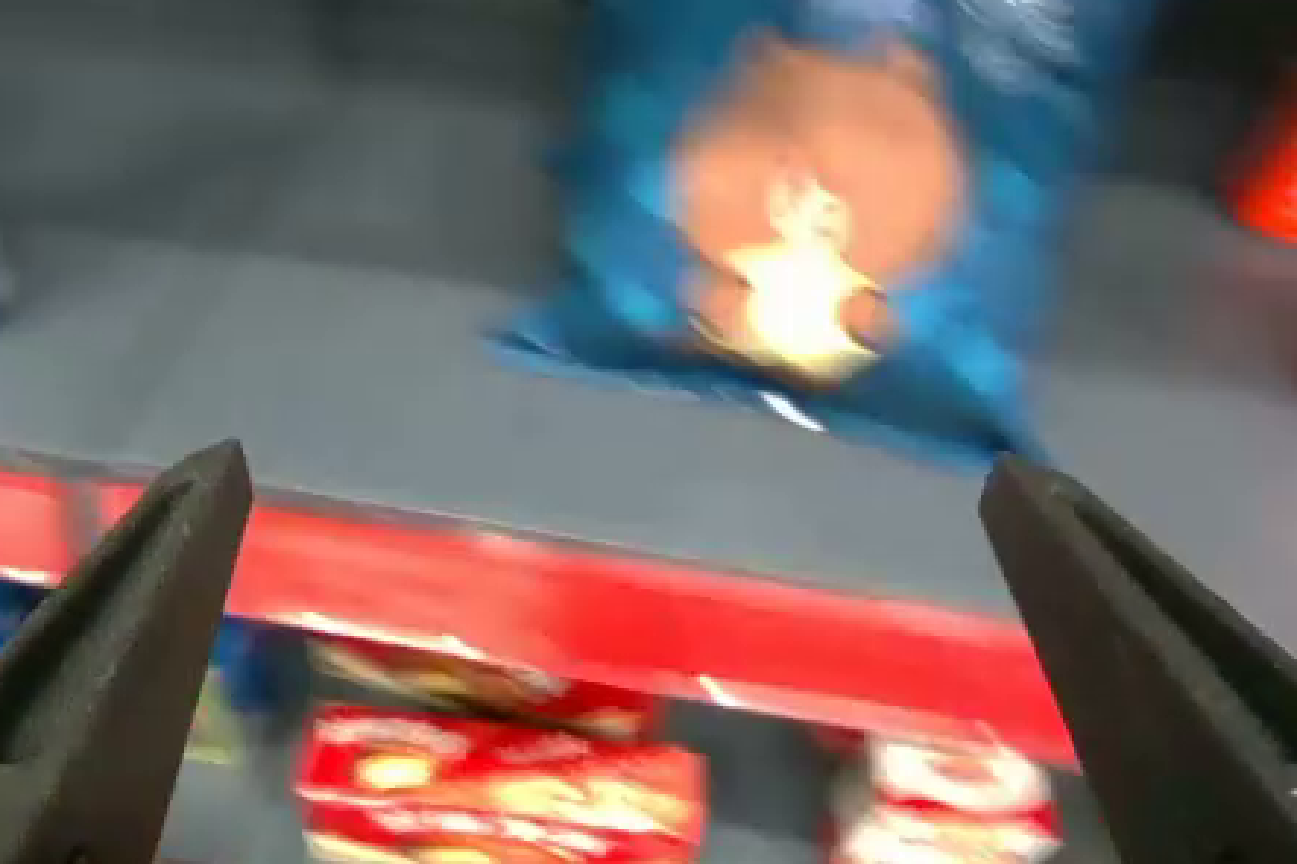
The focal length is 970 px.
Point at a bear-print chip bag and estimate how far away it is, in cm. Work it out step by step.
Location: (824, 165)
Opposite edges: (577, 113), (1058, 220)
Apparent size = sqrt((1058 - 577)^2 + (220 - 113)^2) = 493 px
Real size ≈ 15.8 cm
Depth = focal length * real size / apparent size = 970 * 15.8 / 493 = 31.1 cm
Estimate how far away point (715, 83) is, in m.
0.290
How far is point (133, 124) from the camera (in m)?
0.450
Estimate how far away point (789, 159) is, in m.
0.285
